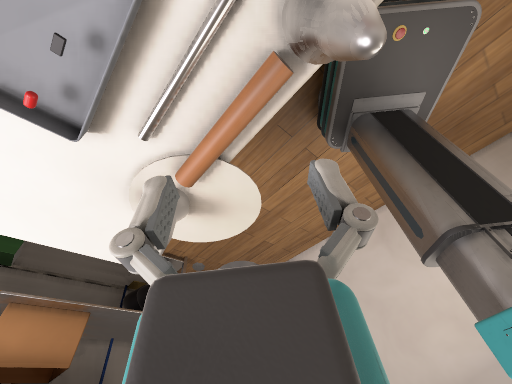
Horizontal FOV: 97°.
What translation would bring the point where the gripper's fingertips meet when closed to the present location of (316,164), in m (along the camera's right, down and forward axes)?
(0.037, -0.006, -0.009)

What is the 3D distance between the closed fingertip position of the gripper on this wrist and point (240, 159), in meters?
1.38

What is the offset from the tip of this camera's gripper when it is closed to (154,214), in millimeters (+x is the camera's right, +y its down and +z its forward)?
(-36, 17, -24)

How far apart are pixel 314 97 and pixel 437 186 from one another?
781 mm

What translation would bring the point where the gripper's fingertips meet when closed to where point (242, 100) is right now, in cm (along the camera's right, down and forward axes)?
(-1.0, -11.1, 17.3)

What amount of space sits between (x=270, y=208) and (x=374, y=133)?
1083mm

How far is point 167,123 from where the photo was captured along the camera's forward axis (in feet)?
1.11

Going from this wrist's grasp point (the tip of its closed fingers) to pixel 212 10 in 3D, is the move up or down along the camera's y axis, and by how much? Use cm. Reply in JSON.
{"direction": "up", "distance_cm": 18.5}

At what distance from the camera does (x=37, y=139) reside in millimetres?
337

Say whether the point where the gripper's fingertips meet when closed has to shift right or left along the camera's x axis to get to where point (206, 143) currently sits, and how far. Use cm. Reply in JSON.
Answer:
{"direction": "left", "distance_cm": 6.6}

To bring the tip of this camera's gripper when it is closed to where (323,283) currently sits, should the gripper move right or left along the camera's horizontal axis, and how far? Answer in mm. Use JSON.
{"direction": "right", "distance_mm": 18}

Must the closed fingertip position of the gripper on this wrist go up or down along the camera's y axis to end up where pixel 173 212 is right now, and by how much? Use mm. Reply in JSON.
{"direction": "down", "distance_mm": 18}

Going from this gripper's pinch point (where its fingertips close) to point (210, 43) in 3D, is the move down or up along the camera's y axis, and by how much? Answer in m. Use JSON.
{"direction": "up", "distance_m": 0.171}

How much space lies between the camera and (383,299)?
166.4 centimetres

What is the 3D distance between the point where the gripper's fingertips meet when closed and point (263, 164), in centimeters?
142.2

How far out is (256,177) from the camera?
160.6 centimetres

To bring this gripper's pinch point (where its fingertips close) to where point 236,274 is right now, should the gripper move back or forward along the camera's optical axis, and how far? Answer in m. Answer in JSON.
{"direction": "back", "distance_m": 0.081}

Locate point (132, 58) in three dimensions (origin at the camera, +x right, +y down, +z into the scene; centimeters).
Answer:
(-15.0, -16.2, 27.5)

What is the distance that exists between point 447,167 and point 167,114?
846mm

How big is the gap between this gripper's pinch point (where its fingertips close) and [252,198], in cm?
33.7
